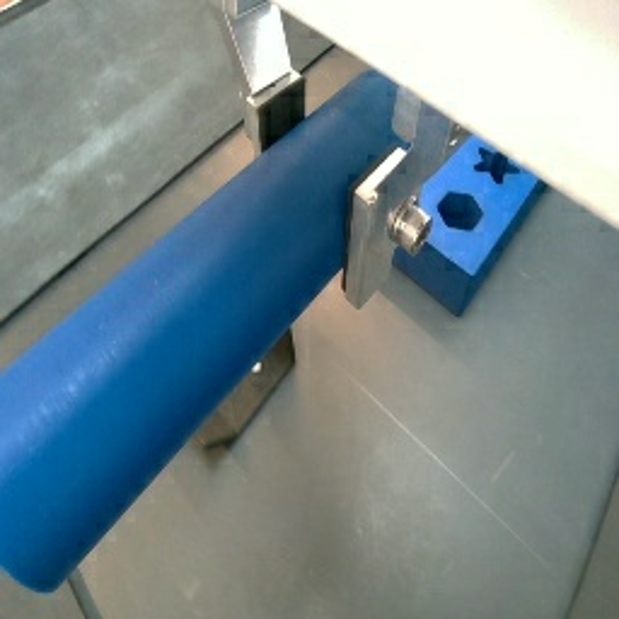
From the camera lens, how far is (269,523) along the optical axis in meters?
0.303

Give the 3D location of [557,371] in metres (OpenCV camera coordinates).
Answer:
(0.231, 0.042, 0.339)

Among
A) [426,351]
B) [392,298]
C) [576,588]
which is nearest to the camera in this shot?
[576,588]

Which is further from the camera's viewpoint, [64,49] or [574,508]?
[64,49]

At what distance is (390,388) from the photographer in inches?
13.61

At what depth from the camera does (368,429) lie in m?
0.330

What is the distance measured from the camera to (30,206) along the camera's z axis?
0.428 metres

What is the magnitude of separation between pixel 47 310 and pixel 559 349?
534 mm

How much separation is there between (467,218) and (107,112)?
436 mm

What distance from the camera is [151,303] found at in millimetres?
94

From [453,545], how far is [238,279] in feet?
0.872

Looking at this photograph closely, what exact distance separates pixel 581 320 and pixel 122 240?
0.507 m

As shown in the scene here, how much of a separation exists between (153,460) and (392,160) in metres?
0.090

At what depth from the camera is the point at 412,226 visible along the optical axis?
0.370ft

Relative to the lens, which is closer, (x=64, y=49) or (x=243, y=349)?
(x=243, y=349)

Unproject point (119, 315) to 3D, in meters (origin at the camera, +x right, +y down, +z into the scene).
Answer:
(-0.045, 0.001, 0.092)

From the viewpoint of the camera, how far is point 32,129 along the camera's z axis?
0.432 metres

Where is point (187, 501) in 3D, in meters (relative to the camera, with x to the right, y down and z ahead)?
(-0.097, 0.121, 0.315)

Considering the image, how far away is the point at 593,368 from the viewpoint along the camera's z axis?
1.107ft

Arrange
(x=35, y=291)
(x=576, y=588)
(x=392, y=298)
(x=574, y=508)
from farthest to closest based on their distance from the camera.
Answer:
1. (x=35, y=291)
2. (x=392, y=298)
3. (x=574, y=508)
4. (x=576, y=588)

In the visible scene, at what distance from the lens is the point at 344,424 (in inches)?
13.17

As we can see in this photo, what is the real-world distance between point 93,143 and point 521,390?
511mm

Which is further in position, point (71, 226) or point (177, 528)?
point (71, 226)
